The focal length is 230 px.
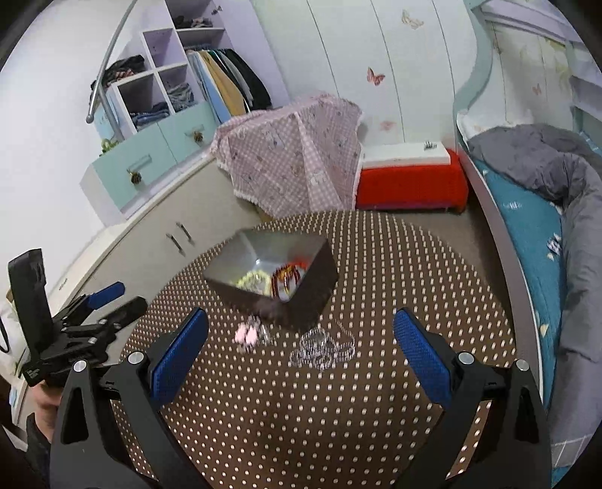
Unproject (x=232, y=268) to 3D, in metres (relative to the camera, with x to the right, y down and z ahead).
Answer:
(-0.097, 0.033, 0.325)

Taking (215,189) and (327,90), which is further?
(327,90)

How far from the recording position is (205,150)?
1077 mm

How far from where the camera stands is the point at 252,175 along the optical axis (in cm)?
111.8

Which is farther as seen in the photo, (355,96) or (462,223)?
(355,96)

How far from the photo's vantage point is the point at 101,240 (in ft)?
2.41

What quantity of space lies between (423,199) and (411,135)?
470mm

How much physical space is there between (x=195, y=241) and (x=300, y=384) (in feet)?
2.94

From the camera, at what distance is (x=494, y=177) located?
74.8 cm

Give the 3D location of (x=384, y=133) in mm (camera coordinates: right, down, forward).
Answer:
(581, -767, 1387)

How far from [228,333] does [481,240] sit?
136.1cm

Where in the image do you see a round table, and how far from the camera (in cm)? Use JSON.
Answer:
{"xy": [301, 395], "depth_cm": 19.2}

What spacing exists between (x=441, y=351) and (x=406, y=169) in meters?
1.33

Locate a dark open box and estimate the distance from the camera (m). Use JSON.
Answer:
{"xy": [278, 275], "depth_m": 0.323}

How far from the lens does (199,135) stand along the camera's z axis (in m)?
1.01

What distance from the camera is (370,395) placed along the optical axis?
171 millimetres

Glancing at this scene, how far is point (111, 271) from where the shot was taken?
608mm

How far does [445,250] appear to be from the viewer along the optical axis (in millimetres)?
263

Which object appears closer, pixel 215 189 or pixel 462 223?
pixel 215 189

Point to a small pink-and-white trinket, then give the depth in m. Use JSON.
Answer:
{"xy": [250, 335], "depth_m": 0.258}
